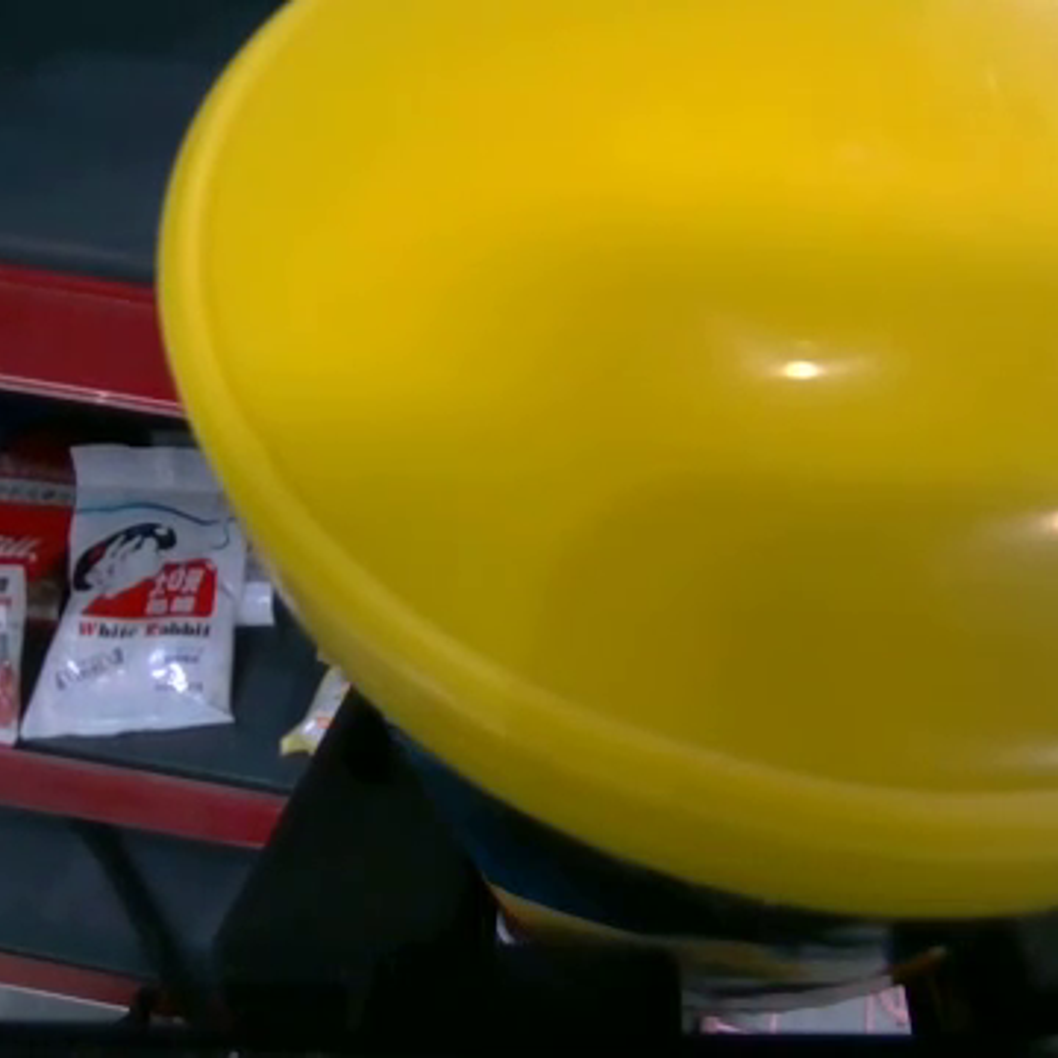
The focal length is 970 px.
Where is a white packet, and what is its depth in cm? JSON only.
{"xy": [139, 662], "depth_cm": 64.9}
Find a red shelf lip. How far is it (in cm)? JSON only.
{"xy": [42, 333], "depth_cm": 30.8}
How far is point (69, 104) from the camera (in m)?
0.365
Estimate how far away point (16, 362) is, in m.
0.313
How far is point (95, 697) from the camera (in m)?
0.643
